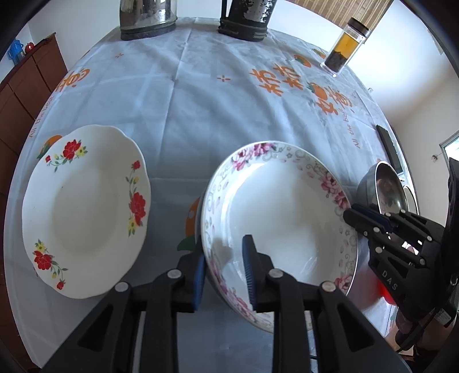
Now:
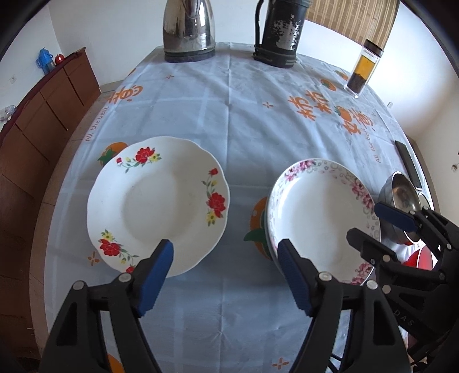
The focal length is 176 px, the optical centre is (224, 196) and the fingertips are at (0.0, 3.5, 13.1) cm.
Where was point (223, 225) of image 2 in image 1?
[142, 235]
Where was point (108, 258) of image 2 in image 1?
[41, 273]
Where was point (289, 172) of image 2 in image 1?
[238, 157]
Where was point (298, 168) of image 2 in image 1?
[251, 153]
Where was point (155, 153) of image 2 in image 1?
[81, 146]
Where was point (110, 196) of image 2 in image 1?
[41, 201]
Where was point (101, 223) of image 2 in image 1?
[34, 232]
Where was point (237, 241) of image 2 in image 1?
[168, 251]
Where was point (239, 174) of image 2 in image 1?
[175, 164]
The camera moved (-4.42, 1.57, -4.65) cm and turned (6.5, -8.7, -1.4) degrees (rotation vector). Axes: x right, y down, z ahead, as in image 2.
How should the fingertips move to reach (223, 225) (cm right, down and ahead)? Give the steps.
Same point in image 1: (142, 235)
Lens distortion: too large to triangulate
Estimated depth ≈ 17.4 cm
Right of the camera = (x - centre x) * depth / focal length = (223 - 224) * 17.4 / 176 = -0.1 cm
Down from the camera = (y - centre y) * depth / focal length = (225 - 196) * 17.4 / 176 = 2.9 cm
Offset = (right, down, depth) - fingertips = (-0.1, 2.9, 17.4) - (0.0, 3.5, 13.1) = (-0.1, -0.6, 4.3) cm
Between the fingers? no
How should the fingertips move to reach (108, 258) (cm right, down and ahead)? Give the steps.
Same point in image 1: (41, 273)
Lens distortion: too large to triangulate
Estimated depth ≈ 15.1 cm
Right of the camera ≈ -12.6 cm
Down from the camera ≈ 6.8 cm
Offset = (right, down, depth) - fingertips = (-12.6, 6.8, 15.1) - (0.0, 3.5, 13.1) = (-12.6, 3.3, 2.0) cm
Between the fingers? no
